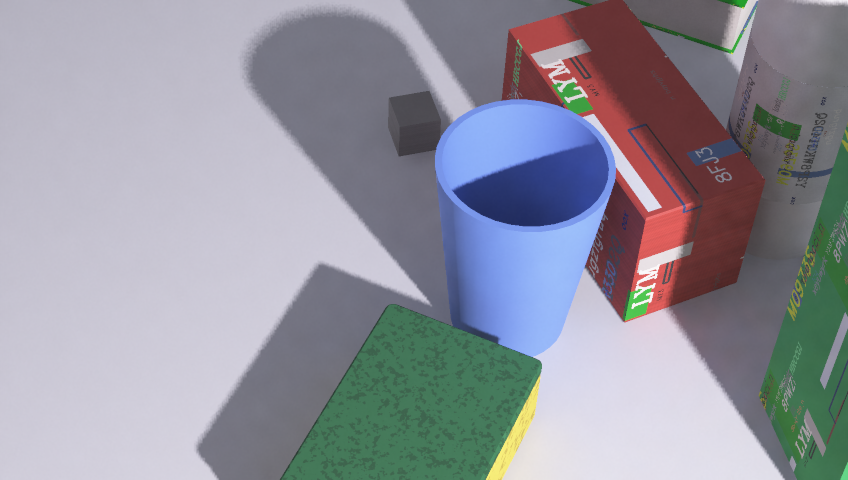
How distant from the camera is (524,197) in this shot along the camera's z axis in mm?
749

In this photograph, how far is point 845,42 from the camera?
690mm

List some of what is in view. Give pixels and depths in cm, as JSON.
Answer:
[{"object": "cup", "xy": [519, 187], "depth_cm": 74.6}]

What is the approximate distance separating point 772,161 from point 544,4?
0.679 feet

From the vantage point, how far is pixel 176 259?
0.783m

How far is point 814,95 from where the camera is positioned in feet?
2.339

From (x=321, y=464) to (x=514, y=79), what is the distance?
0.231m

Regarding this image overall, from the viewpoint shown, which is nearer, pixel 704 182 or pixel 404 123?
pixel 704 182

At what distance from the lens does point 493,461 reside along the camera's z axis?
2.203 feet

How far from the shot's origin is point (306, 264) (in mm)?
784

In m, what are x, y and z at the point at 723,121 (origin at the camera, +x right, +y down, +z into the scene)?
(0.154, -0.061, 0.856)

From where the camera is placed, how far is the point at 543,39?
783 millimetres

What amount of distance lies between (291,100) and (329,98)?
0.020 m

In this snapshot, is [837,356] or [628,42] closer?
[837,356]

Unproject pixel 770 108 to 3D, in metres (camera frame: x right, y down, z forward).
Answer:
(0.152, -0.058, 0.730)

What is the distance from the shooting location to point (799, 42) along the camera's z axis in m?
0.696

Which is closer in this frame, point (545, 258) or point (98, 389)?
point (545, 258)

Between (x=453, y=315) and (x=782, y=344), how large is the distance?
0.483ft
